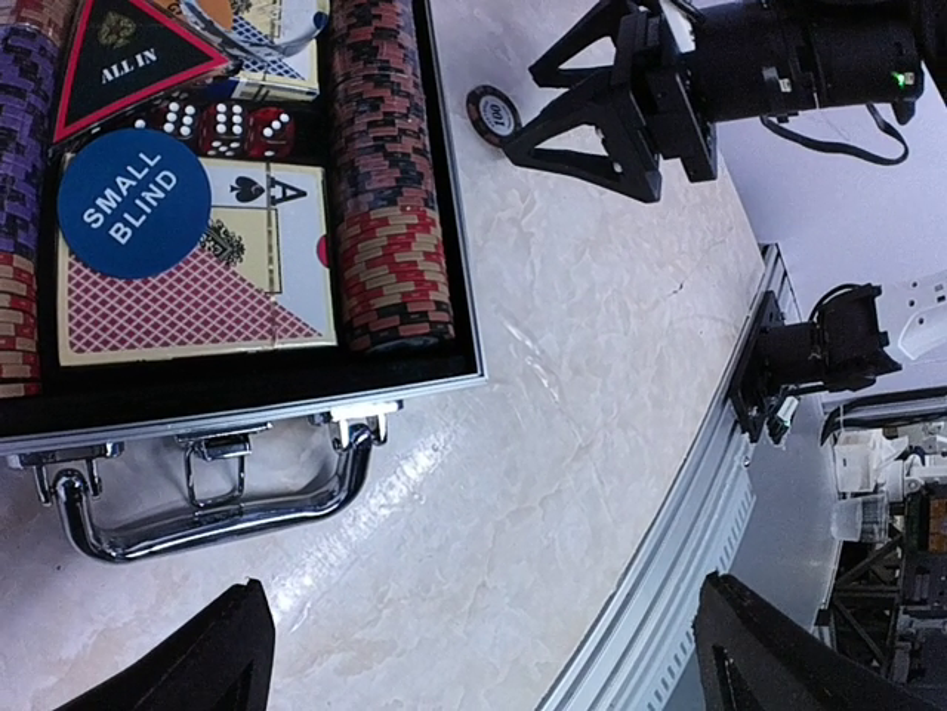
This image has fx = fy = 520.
The case at (215, 403) lies to the gripper's left.
Measured along the approach axis, the fingertips are short of the red triangle marker by 8 cm.
The up/down offset of the blue round button from the tool axis, in the tool frame, is 7 cm up.
Per the wrist feed, pointing the jaws at the red triangle marker needs a move up.
